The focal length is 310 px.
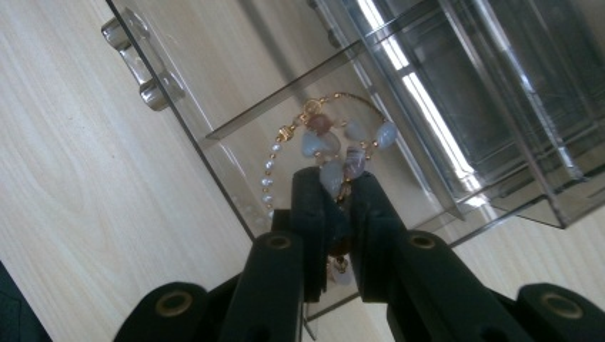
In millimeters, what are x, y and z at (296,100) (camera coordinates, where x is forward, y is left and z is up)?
(191, 4, 43)

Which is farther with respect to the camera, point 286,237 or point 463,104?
point 463,104

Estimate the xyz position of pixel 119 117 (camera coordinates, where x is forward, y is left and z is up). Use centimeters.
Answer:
(19.3, 11.4, 3.3)

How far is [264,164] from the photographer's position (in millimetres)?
194

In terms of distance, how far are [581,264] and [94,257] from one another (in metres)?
0.313

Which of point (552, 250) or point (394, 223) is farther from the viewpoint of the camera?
point (552, 250)

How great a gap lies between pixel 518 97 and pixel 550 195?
0.031 meters

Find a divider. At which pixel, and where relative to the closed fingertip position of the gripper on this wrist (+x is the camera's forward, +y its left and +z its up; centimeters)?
(286, 100), offset (7.9, 1.9, 5.0)

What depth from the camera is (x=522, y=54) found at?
0.187 meters

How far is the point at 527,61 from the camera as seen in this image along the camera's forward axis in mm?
188

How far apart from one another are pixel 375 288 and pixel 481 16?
80mm

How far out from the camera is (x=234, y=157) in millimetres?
194

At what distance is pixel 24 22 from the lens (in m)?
0.189

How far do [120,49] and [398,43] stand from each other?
15.0cm

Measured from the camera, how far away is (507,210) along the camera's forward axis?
10.6 centimetres

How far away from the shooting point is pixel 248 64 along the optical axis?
0.190 metres

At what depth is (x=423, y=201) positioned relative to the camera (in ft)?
0.642
